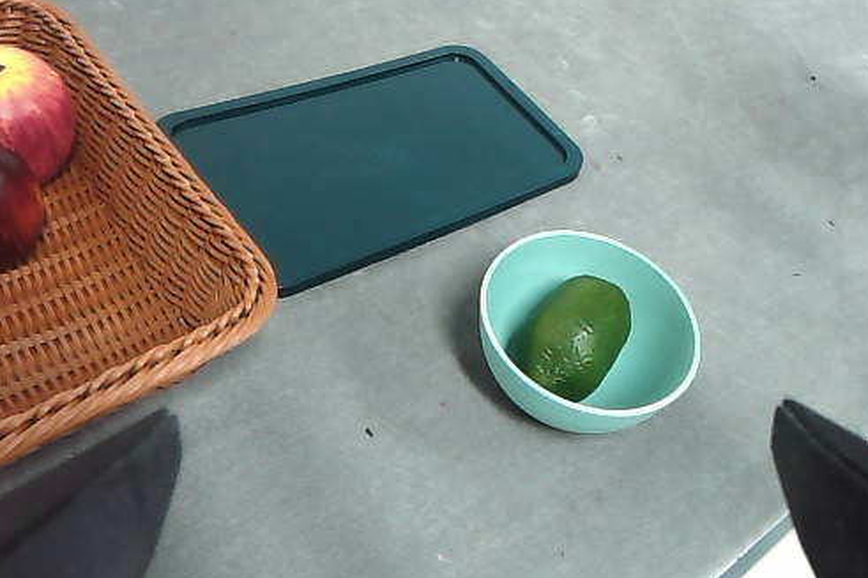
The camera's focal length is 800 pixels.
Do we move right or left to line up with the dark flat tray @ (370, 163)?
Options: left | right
left
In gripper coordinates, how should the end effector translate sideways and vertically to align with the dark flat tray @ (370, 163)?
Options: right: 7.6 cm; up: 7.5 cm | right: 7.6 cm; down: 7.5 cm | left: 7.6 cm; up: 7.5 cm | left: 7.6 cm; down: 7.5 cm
left: 7.6 cm; down: 7.5 cm
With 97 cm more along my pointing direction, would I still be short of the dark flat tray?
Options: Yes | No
No
